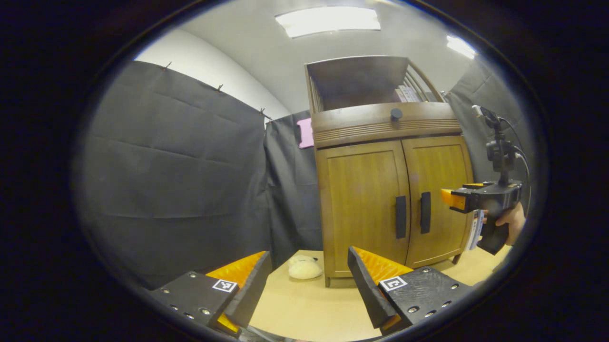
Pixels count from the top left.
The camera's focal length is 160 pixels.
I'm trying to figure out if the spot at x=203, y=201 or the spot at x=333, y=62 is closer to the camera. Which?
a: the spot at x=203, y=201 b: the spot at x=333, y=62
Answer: b: the spot at x=333, y=62
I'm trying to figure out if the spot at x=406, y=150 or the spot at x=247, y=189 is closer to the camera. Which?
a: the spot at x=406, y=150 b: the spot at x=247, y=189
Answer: a: the spot at x=406, y=150
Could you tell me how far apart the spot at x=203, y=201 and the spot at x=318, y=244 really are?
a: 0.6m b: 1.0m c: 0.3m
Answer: b: 1.0m
